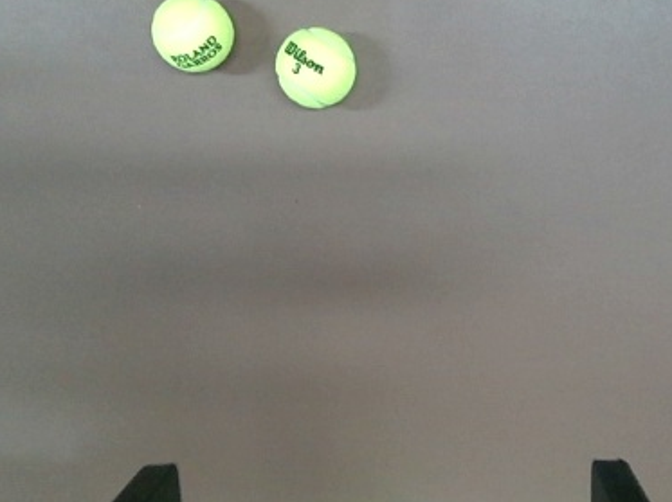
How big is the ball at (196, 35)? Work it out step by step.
Actual size ≈ 6.8 cm
Edges: (163, 2), (222, 62)
Size in the image = √((222 − 163)² + (62 − 2)²) = 84 px
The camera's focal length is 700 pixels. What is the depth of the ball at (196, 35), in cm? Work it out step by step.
Depth = focal length × actual size / size in the image = 700 × 6.8 / 84 = 56.7 cm
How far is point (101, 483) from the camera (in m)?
0.773
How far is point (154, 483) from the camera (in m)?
0.141
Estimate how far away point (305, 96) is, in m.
0.601
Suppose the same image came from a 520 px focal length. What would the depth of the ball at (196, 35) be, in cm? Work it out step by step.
Depth = focal length × actual size / size in the image = 520 × 6.8 / 84 = 42.1 cm
